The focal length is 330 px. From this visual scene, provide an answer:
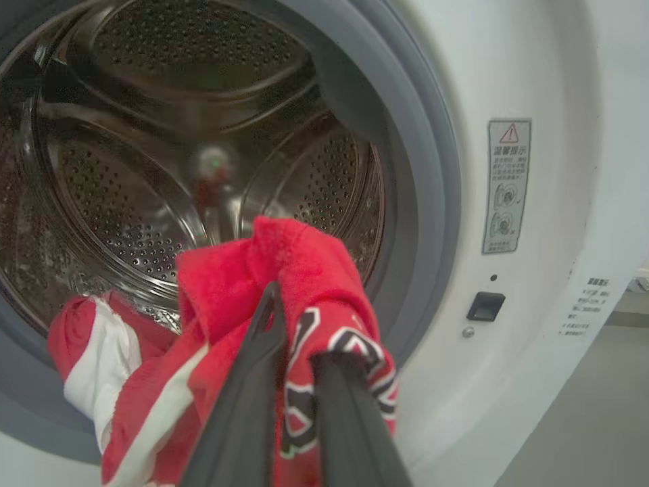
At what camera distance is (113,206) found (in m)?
0.489

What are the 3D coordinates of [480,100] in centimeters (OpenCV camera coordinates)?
(8.1, -7.5, 18.1)

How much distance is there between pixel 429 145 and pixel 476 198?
4.9cm

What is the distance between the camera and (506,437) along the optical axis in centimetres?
27.8

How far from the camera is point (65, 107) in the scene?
42.3cm

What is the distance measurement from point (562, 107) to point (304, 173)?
37.3 centimetres

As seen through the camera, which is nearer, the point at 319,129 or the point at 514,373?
the point at 514,373

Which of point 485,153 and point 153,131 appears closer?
point 485,153

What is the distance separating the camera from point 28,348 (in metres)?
0.222

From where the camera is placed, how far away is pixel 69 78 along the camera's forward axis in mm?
409

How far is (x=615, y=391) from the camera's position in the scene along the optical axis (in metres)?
1.027

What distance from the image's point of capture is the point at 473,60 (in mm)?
172

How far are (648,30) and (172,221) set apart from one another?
1.756 ft

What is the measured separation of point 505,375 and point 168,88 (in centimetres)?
50.1

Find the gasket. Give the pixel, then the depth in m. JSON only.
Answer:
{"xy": [422, 203], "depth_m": 0.194}

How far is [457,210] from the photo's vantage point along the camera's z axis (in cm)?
20.3

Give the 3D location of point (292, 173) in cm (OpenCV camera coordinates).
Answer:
(-5.0, -10.8, 52.0)

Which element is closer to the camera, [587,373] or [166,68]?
[166,68]
